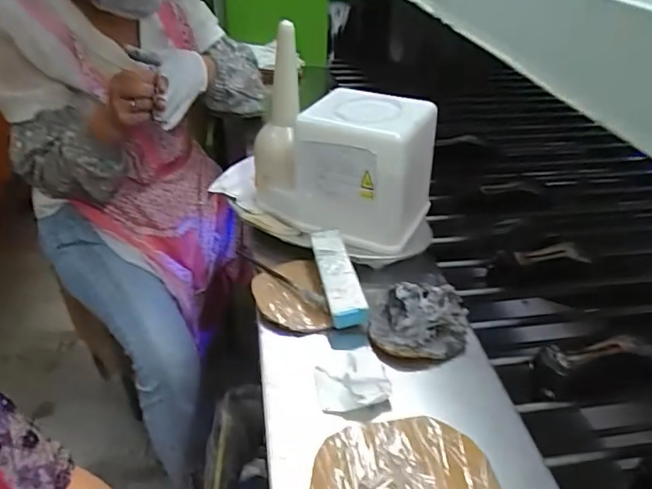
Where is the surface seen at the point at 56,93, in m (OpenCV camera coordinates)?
(-0.479, -0.267, 0.926)

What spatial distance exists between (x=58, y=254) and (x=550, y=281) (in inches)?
35.94

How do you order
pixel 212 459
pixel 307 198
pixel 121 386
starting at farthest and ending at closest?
pixel 121 386, pixel 212 459, pixel 307 198

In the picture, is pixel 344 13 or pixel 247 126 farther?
pixel 344 13

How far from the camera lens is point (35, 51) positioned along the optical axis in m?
0.851

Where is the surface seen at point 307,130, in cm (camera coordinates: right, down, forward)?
(-2.2, -13.9, 62.2)

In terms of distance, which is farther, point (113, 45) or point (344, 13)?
point (344, 13)

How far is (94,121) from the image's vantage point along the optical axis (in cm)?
90.6

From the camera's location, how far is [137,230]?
1046mm

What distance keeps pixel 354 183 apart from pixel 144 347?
0.525m

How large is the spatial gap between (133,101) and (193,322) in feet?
1.441

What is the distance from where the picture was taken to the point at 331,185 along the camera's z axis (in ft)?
2.138

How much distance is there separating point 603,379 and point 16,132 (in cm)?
97.5

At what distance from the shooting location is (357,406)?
0.464m

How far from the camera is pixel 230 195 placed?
74.8 cm

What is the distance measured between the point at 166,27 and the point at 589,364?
3.213 ft

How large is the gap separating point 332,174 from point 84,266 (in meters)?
0.617

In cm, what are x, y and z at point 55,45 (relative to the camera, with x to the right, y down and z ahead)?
(-45.2, -33.1, 87.7)

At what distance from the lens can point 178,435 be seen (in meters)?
0.967

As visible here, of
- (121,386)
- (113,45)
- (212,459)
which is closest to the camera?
(212,459)

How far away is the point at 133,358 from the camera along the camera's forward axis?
90.5 centimetres

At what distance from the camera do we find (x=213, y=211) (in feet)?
3.592
